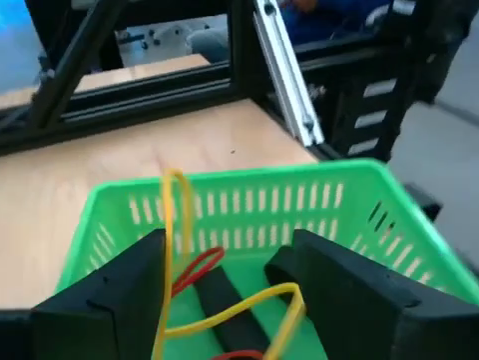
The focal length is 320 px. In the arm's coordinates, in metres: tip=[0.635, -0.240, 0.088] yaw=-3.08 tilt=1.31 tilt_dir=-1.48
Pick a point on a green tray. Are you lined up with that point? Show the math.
Green tray: at (341, 199)
Where the gripper would land if lowered straight down: (235, 345)
Error right in the picture ≈ 0.063 m
Error up in the picture ≈ 0.060 m
Picture right, in the arm's axes = (cos(yaw), sin(yaw)) = (cos(-3.08), sin(-3.08)) = (-0.998, -0.062)
Picture up, in the arm's axes = (-sin(yaw), cos(yaw)) = (0.062, -0.998)
Move = error right × picture right + error up × picture up = 0.063 × (-0.998, -0.062) + 0.060 × (0.062, -0.998) = (-0.059, -0.064) m
Goal = tip + move = (0.635, -0.240) + (-0.059, -0.064) = (0.576, -0.304) m
Distance to move = √((-0.059)² + (-0.064)²) = 0.087 m
Lined up (within 0.02 m)? 0.087 ≥ 0.02, so no
